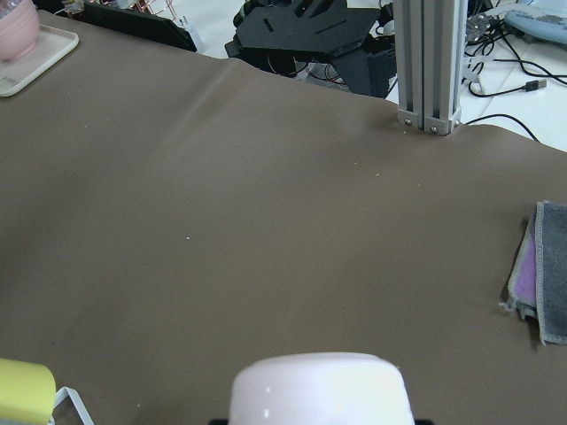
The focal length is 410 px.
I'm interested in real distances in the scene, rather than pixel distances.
measured distance the spot at pixel (386, 208) to the spot at pixel (363, 112): 16.0 cm
the spot at pixel (50, 26) to the spot at pixel (549, 403) dist: 124.7 cm
the spot at pixel (363, 112) depth estimate: 54.5 cm
point-to-point distance the spot at pixel (248, 267)–the spot at pixel (73, 251): 25.9 cm
depth reading for the spot at pixel (73, 251): 54.6 cm
estimated depth of the spot at pixel (549, 403): 30.7 cm
depth of the spot at pixel (248, 267): 45.4 cm
